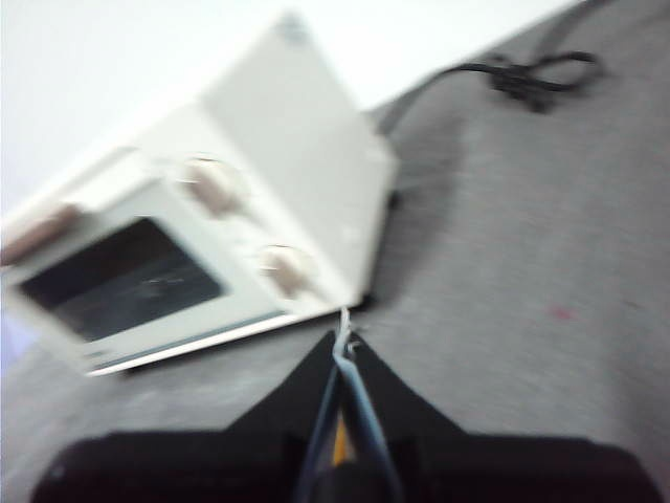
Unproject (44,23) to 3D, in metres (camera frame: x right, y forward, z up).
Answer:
(-0.501, 0.790, 0.380)

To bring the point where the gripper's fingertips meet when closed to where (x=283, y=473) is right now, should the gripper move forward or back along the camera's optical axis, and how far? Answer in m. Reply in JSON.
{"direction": "back", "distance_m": 0.074}

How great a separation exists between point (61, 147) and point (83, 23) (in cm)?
27.9

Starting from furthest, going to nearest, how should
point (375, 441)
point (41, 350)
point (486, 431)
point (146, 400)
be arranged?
point (41, 350) → point (146, 400) → point (486, 431) → point (375, 441)

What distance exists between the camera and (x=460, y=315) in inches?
12.51

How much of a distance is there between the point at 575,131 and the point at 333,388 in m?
0.39

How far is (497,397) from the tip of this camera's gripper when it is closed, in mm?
159

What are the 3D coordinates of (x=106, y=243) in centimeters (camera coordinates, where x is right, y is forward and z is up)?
(-18.3, 36.7, 0.5)

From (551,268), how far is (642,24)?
1.153 ft

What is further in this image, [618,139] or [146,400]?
[146,400]

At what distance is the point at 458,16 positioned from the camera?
2.232 ft

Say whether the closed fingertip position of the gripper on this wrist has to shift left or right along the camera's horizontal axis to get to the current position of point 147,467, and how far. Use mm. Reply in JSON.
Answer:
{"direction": "left", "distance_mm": 22}

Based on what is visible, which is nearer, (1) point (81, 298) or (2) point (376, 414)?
(2) point (376, 414)

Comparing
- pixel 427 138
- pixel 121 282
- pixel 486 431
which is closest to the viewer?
pixel 486 431

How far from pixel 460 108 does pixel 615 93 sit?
0.650 feet

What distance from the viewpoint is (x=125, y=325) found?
17.50 inches

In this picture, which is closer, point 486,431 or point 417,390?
point 486,431

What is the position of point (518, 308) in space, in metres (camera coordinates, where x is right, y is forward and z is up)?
(0.109, 0.295, -0.037)

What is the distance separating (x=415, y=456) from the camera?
5.9cm

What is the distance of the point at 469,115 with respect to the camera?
21.93 inches

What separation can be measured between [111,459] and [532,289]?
0.29 m

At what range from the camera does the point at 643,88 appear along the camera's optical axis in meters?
0.40

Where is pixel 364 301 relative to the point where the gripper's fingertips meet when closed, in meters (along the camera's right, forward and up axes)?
(0.018, 0.254, -0.016)

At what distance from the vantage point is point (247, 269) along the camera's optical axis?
0.35 meters

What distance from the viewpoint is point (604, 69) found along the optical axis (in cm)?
46.4

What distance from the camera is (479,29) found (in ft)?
2.25

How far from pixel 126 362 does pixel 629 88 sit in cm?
54.2
